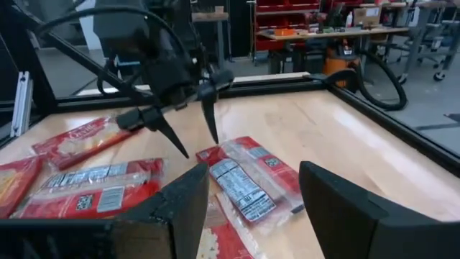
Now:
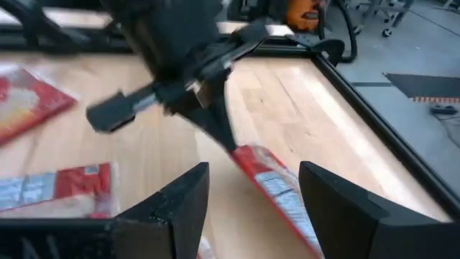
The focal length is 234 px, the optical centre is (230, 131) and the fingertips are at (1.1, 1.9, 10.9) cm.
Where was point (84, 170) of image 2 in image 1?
[145, 161]
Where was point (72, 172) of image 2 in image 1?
[138, 162]
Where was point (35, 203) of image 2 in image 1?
[115, 175]
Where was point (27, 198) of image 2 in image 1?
[111, 173]
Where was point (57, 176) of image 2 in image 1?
[128, 164]
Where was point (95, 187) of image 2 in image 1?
[151, 168]
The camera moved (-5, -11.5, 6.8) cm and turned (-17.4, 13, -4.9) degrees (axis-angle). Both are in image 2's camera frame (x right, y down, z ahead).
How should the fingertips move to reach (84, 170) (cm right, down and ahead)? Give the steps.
Same point in image 1: (145, 161)
Lens distortion: small
Corrected for the turn = (145, 161) rotated by (17.4, -13, 4.9) degrees = (77, 77)
Shift in y = 77 - 170 = -93 px
Pixels from centre = 77 - 131 = -54 px
Depth = (focal length · move down - pixels from centre · move ahead) / shift = (234 · (-11.5) - (-54) · 6.8) / (-93) = (-2691 - (-367.2)) / (-93) = -2323.8 / (-93) = 25.0 cm
Right of the camera ≈ -15.9 cm
Down from the camera ≈ 4.2 cm
Offset = (right, down, depth) - fingertips = (-15.9, 4.2, 25.0) - (1.1, 1.9, 10.9) = (-17.0, 2.3, 14.1) cm
Between the fingers? no
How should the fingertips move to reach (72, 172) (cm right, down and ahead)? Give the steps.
Same point in image 1: (138, 162)
Lens distortion: small
Corrected for the turn = (138, 162) rotated by (17.4, -13, 4.9) degrees = (68, 78)
Shift in y = 78 - 172 = -94 px
Pixels from centre = 78 - 131 = -53 px
Depth = (focal length · move down - pixels from centre · move ahead) / shift = (234 · (-11.5) - (-53) · 6.8) / (-94) = (-2691 - (-360.4)) / (-94) = -2330.6 / (-94) = 24.8 cm
Right of the camera ≈ -17.0 cm
Down from the camera ≈ 4.4 cm
Offset = (right, down, depth) - fingertips = (-17.0, 4.4, 24.8) - (1.1, 1.9, 10.9) = (-18.1, 2.5, 13.9) cm
Between the fingers? no
